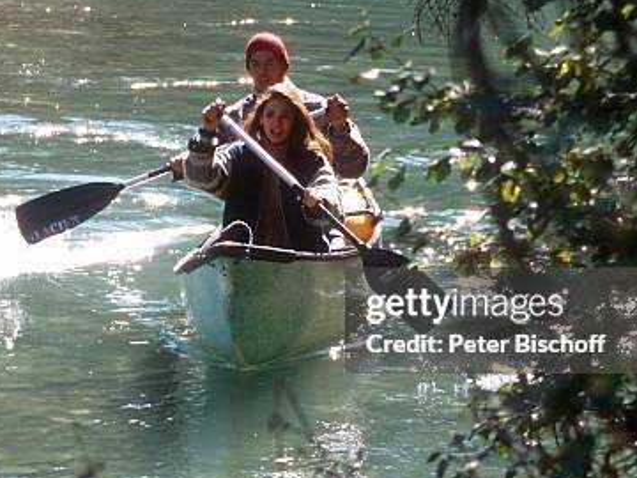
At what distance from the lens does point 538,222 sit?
289 inches

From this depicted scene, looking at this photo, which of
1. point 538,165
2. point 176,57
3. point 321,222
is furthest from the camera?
point 176,57

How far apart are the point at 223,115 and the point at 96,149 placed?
10189 mm

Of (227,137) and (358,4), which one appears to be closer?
(227,137)

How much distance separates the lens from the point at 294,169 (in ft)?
58.7

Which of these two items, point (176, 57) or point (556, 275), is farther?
point (176, 57)

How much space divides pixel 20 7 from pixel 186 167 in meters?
22.5

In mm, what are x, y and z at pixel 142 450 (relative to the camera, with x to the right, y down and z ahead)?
(-713, 857, 15193)

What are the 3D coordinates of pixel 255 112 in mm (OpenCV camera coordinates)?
(-302, -609, 18055)

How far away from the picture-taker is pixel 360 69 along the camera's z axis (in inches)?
1284

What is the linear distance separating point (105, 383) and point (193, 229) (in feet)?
20.3

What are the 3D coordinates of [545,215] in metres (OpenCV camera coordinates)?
(0.44, -0.05, 7.24)

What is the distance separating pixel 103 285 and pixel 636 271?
44.0 ft

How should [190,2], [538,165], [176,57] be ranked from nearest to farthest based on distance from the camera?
[538,165] → [176,57] → [190,2]

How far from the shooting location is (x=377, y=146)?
27.1 meters

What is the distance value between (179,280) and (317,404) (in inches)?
90.9

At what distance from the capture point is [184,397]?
16.9 meters

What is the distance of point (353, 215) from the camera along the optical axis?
60.8 feet

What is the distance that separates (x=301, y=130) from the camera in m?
18.0

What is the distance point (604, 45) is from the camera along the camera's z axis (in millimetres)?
7599

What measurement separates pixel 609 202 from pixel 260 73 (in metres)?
13.2

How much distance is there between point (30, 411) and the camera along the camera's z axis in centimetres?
1610
